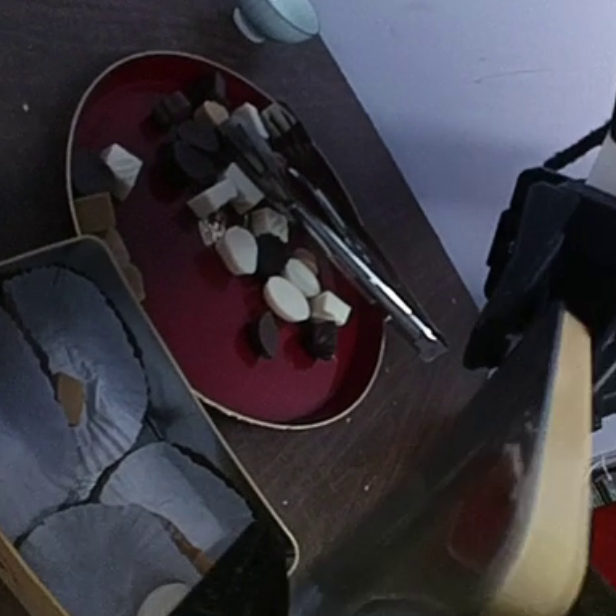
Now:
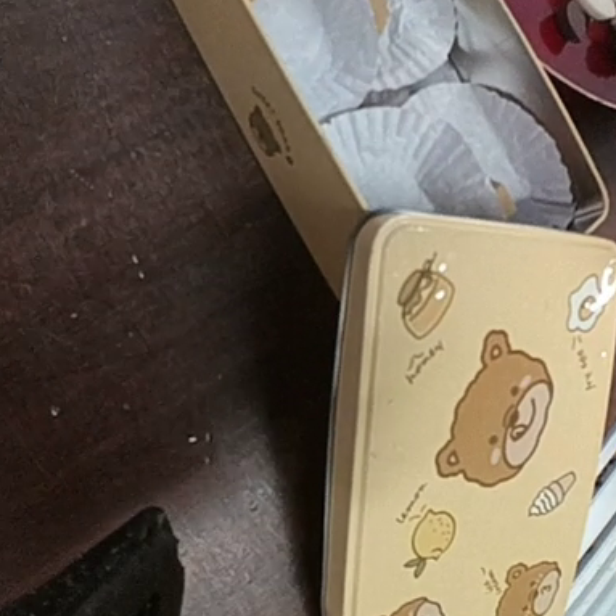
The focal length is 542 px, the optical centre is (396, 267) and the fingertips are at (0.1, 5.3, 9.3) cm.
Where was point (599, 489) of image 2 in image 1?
out of view
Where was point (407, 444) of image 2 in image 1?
out of view
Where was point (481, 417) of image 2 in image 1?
out of view
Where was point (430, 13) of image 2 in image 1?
[123, 381]
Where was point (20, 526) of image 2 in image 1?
out of view
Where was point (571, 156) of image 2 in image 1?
[259, 514]
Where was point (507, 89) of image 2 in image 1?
[197, 449]
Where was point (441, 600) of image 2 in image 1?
out of view
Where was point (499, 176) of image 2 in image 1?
[197, 527]
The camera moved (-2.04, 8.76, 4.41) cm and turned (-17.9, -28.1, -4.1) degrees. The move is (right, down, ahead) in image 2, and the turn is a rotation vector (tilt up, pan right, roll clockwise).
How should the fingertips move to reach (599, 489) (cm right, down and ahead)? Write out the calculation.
Match in image 1: out of view, so can't triangulate
Depth ≈ 26.3 cm
Right of the camera ≈ 11.0 cm
Down from the camera ≈ 12.0 cm
Offset = (right, down, depth) − fingertips = (11.0, 12.0, 26.3) − (0.1, 5.3, 9.3) = (10.9, 6.7, 17.0) cm
If I closed now, would that point be between the fingertips? no
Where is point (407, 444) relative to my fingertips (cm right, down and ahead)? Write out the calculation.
Match in image 1: out of view, so can't triangulate
Depth ≈ 16.2 cm
Right of the camera ≈ 0.3 cm
Down from the camera ≈ 5.5 cm
Offset = (right, down, depth) − fingertips = (0.3, 5.5, 16.2) − (0.1, 5.3, 9.3) = (0.2, 0.2, 6.9) cm
If I closed now, would that point be between the fingertips? no
